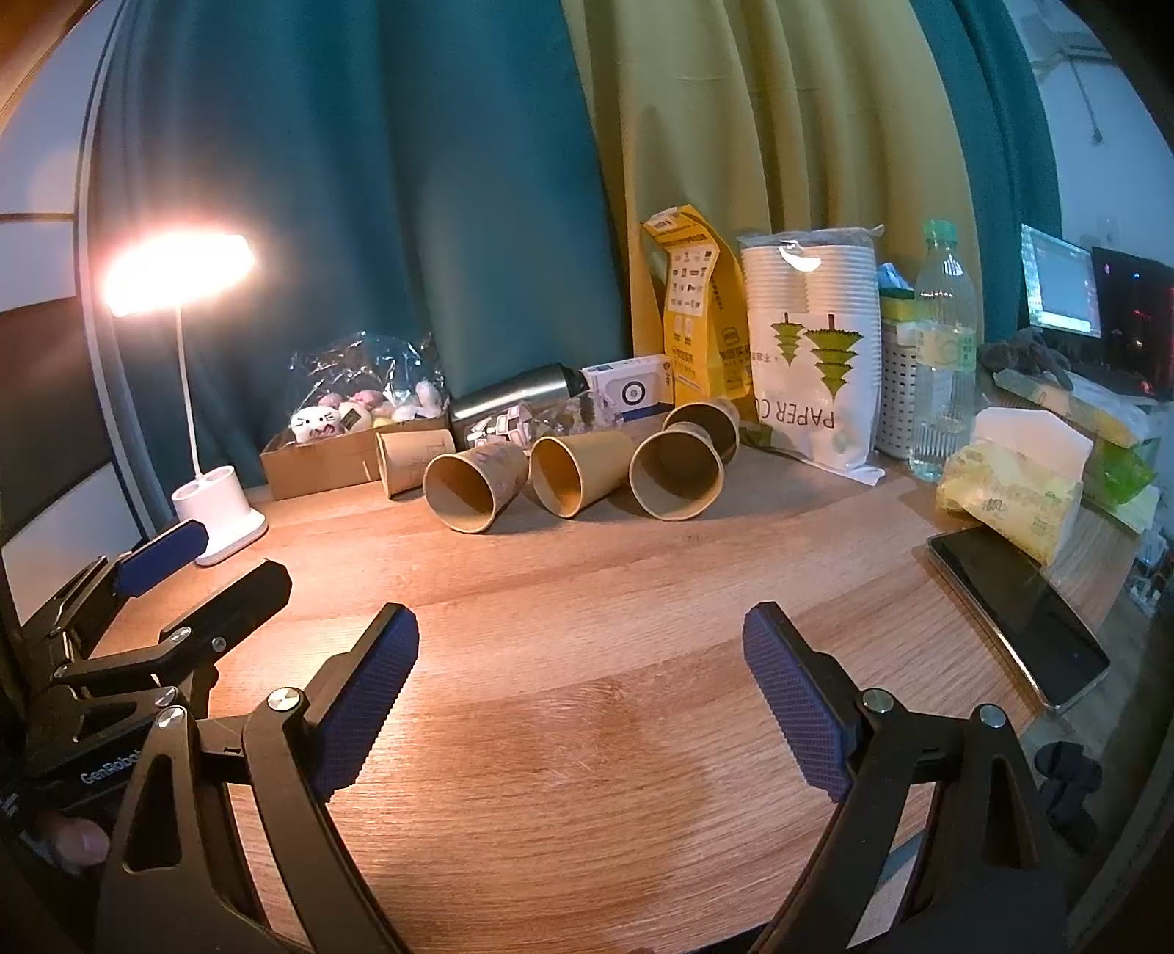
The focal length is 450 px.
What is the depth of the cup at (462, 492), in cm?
39.8
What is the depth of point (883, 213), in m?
0.484
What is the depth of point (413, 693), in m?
0.206
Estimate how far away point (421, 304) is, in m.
0.428
